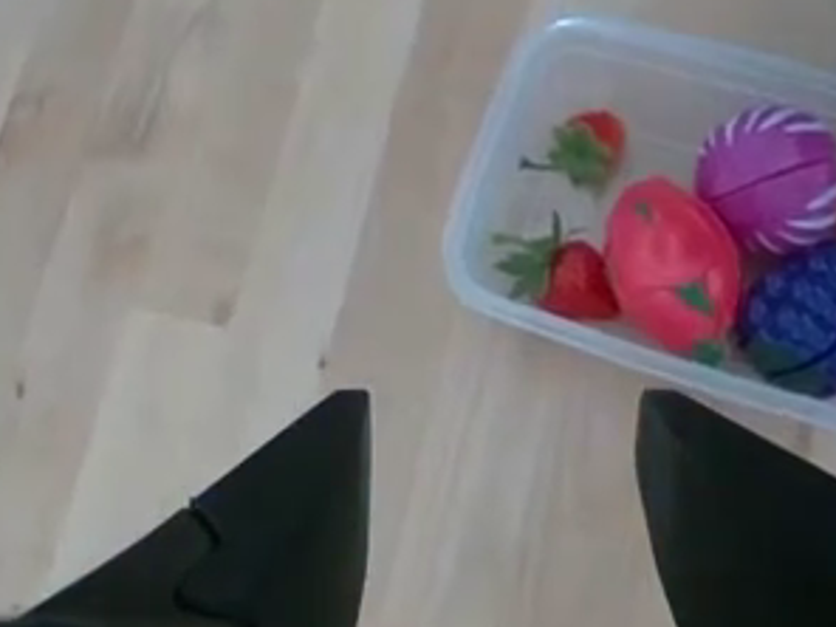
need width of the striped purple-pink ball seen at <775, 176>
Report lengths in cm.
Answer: 4.7 cm
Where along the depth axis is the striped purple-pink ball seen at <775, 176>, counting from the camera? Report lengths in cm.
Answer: 32.2 cm
